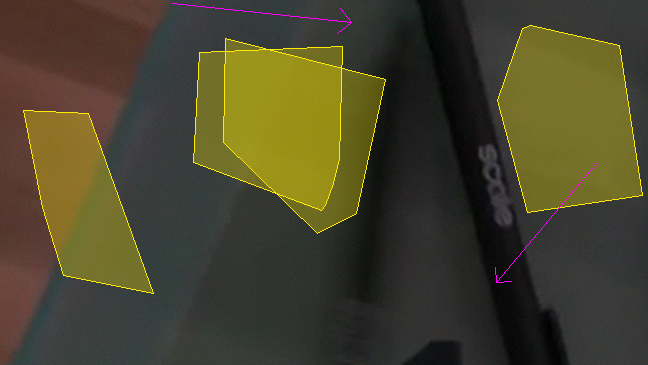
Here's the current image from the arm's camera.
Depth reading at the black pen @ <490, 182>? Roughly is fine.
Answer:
Estimated at 179 mm.
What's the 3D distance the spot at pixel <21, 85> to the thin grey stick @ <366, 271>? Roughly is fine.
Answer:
That's roughly 87 mm.
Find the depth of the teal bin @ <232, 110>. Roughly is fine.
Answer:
Depth: 195 mm.
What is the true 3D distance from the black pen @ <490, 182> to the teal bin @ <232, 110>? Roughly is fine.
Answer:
Estimated: 62 mm.
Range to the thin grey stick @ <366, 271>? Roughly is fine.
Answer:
Looks like 192 mm.
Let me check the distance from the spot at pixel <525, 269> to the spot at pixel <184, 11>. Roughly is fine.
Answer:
I get 97 mm.
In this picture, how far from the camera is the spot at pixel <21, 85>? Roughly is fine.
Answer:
200 mm.
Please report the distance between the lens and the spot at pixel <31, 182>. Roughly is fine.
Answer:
201 mm from the camera.
